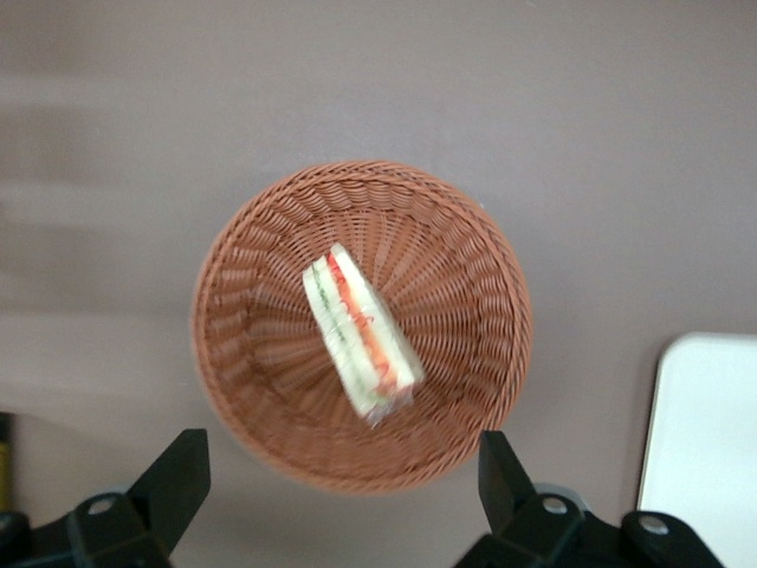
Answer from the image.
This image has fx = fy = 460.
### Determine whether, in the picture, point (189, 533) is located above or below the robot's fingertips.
below

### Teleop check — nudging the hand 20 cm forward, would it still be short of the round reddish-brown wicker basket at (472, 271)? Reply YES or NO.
YES

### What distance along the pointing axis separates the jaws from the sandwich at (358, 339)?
18.1 cm

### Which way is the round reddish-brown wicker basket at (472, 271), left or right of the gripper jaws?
right

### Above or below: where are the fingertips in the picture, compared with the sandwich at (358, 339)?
below

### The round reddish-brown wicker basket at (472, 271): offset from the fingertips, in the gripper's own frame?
right by 9.7 cm, up by 2.6 cm, forward by 26.5 cm

